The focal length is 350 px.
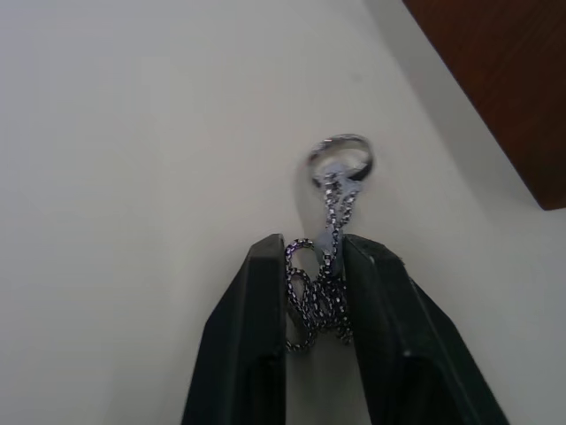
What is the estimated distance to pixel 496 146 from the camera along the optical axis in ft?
0.43

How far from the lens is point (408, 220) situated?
0.11 meters

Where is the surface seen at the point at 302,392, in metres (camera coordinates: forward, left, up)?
(0.085, -0.005, -0.044)

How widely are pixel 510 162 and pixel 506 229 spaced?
30mm

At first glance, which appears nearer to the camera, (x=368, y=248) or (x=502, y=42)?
(x=368, y=248)

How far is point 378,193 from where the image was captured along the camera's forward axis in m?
0.12

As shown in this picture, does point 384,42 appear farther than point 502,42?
Yes

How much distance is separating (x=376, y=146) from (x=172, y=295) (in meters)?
0.09

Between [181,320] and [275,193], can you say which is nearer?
[181,320]

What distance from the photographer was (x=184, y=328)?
9.2 cm

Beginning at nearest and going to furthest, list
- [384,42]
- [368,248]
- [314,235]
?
[368,248]
[314,235]
[384,42]

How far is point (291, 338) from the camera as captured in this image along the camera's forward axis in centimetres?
9.2

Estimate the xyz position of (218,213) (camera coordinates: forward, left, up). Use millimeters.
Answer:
(110, 20, 0)

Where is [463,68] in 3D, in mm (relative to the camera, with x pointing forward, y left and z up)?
(136, -71, 56)

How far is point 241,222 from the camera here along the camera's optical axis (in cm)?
10.8

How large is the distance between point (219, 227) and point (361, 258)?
46 mm

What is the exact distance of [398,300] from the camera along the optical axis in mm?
67

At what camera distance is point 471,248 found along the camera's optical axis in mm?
108

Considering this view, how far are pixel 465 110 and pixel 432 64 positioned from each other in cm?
2.9

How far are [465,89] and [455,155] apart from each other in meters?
0.03

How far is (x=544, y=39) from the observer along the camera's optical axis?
9.8cm

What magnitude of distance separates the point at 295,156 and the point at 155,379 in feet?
0.26

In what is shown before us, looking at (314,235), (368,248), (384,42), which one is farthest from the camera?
(384,42)
